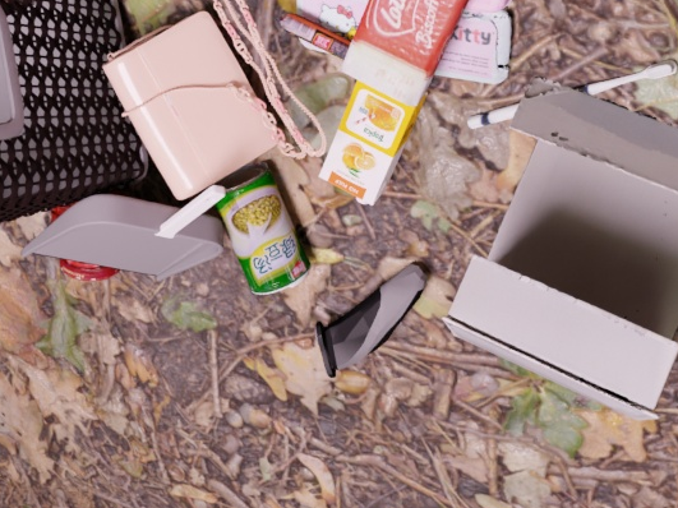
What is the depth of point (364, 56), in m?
1.051
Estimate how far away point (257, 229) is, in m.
1.151
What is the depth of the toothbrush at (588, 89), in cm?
100.3
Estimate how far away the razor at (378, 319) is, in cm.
117.1
